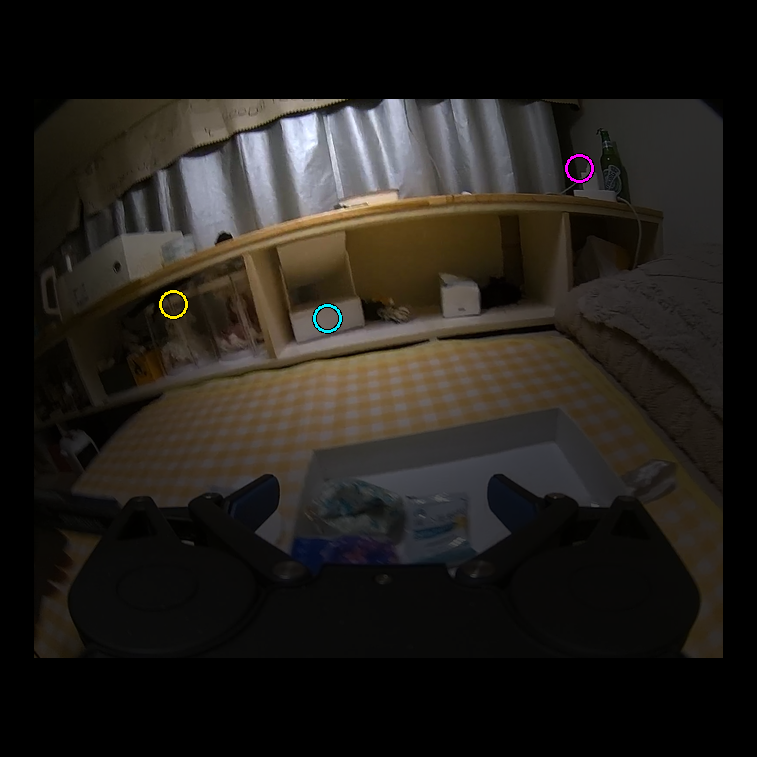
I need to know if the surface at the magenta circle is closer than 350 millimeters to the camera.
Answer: no
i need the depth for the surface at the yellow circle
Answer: The surface at the yellow circle sits about 707 millimeters away.
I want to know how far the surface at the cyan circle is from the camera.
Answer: 763 millimeters from the camera.
